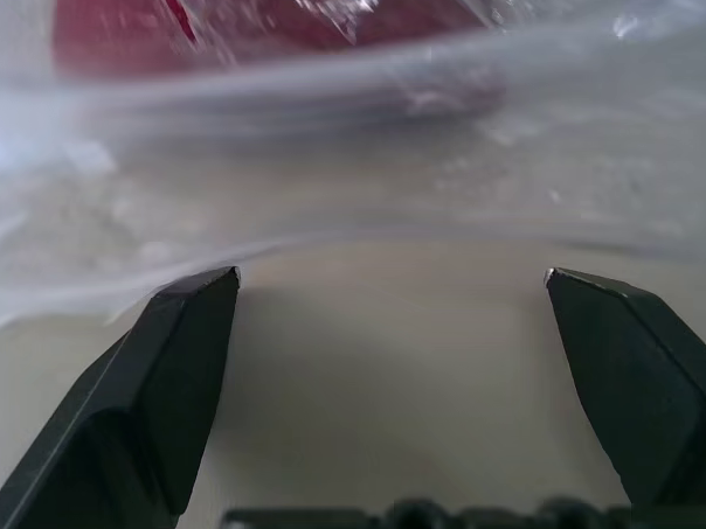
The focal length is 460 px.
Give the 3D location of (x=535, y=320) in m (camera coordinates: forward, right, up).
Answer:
(0.103, 0.041, -0.013)

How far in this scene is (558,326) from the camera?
0.102 metres

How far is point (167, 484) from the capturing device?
0.218ft

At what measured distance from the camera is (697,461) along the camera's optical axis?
0.060 meters

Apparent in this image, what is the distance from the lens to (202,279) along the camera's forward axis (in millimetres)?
87

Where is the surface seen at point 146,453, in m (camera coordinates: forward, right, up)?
(0.063, -0.028, -0.026)

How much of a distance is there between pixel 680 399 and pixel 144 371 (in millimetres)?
73

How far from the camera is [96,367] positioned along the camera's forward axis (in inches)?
2.55

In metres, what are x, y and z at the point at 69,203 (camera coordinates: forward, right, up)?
(0.111, -0.069, 0.015)

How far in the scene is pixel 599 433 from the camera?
80 millimetres

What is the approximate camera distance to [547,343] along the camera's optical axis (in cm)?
10.0

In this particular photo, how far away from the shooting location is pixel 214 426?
88mm

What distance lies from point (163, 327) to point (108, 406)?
1.4 centimetres

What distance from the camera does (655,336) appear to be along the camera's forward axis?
0.221 ft

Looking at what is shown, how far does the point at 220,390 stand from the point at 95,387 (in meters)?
0.025
